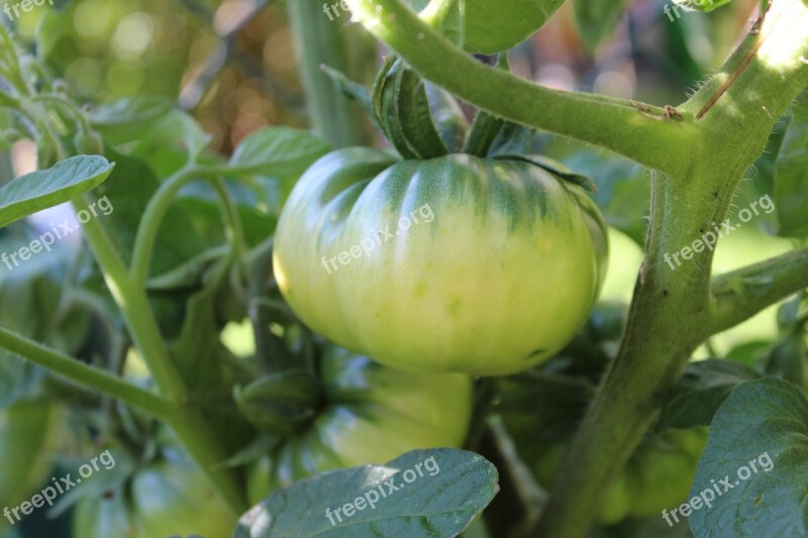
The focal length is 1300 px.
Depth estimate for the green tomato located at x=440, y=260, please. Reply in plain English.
The depth is 303 mm.
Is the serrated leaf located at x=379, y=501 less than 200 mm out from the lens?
No
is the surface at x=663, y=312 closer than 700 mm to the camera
Yes
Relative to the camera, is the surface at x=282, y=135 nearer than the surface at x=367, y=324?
No
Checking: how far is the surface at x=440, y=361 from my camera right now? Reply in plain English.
It's roughly 314 mm from the lens.
